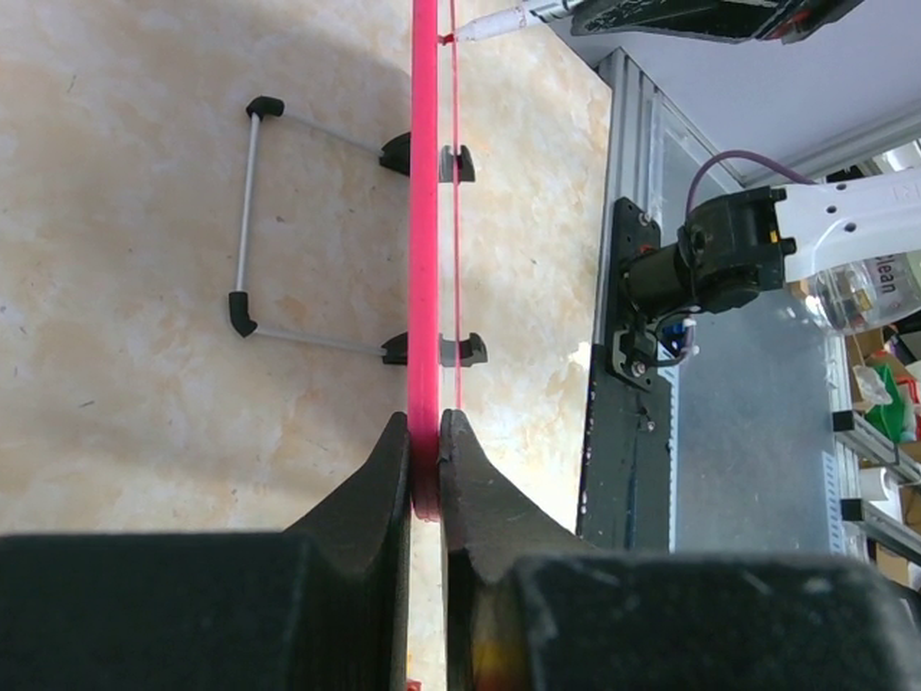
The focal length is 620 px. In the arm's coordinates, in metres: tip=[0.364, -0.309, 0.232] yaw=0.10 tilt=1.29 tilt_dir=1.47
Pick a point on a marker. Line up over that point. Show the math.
Marker: at (484, 28)
Spot straight below the gripper: (183, 501)
Offset right in the image: about 0.045 m
Offset up in the image: about 0.178 m
Image right, in the arm's axes = (cos(yaw), sin(yaw)) = (cos(0.10), sin(0.10)) = (0.995, 0.100)
Image up, in the arm's axes = (-sin(yaw), cos(yaw)) = (-0.100, 0.995)
Move = offset right * image right + offset up * image up = 0.045 * (0.995, 0.100) + 0.178 * (-0.100, 0.995) = (0.027, 0.182) m
Target = tip + move = (0.364, -0.309) + (0.027, 0.182) = (0.391, -0.127) m
Length of the move = sqrt(0.027^2 + 0.182^2) = 0.184 m
Lined up to begin with (within 0.02 m)? 0.184 >= 0.02, so no
